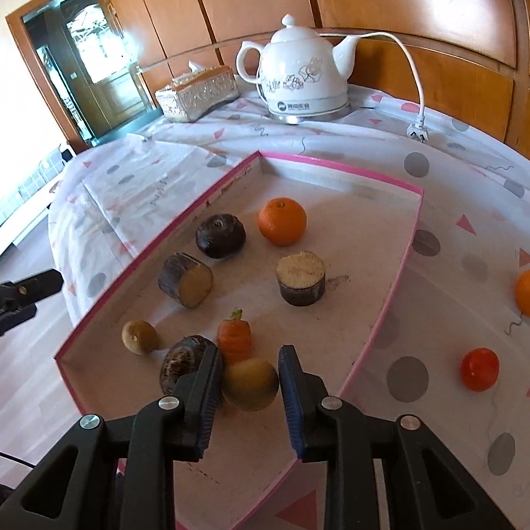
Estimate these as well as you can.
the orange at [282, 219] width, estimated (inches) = 1.5
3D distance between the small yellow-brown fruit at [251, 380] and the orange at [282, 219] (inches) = 5.2
